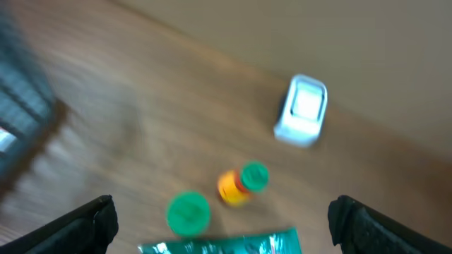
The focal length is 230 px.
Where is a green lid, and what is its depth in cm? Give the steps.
Location: (188, 210)
Edge pixels: (185, 193), (191, 235)
Size in pixels = sqrt((191 - 185)**2 + (235 - 193)**2) = 42 px
Actual size ~ 6.3 cm
Depth = focal length * actual size / size in pixels = 230 * 6.3 / 42 = 34.5 cm
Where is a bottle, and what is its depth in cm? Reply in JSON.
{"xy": [242, 183], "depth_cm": 32.5}
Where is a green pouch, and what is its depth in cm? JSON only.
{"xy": [278, 243], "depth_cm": 42.9}
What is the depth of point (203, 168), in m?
0.468
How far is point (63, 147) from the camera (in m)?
0.420
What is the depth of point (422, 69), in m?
0.453
